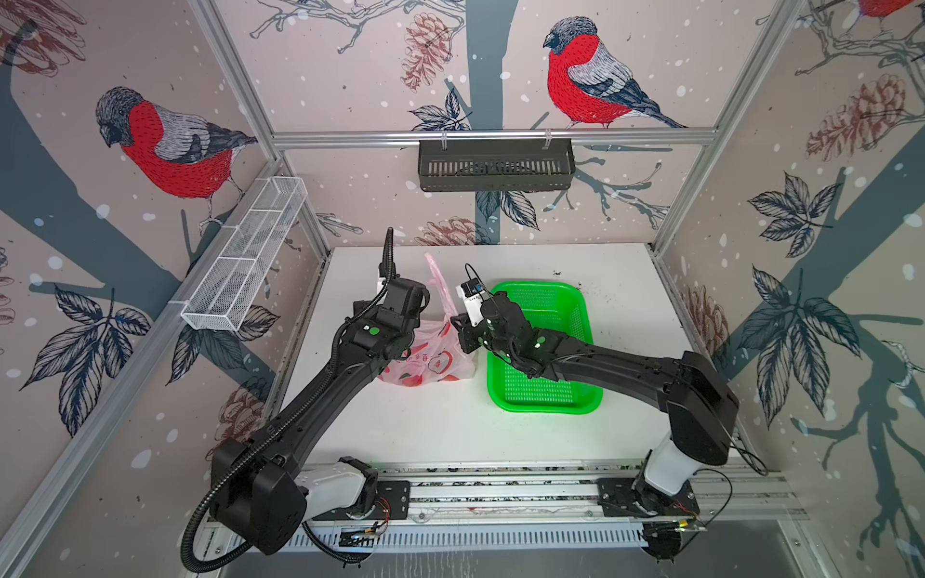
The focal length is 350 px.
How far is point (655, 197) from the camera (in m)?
1.130
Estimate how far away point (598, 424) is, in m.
0.811
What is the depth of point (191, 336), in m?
0.712
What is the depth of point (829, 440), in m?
0.661
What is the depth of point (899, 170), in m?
0.542
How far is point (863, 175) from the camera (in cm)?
59.2
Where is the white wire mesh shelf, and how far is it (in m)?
(244, 251), 0.810 m
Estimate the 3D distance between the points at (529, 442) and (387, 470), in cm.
33.8
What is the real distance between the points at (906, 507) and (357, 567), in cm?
92.8
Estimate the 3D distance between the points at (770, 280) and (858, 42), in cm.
45.3
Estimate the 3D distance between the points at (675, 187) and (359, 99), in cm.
97.2
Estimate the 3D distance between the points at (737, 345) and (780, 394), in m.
0.150
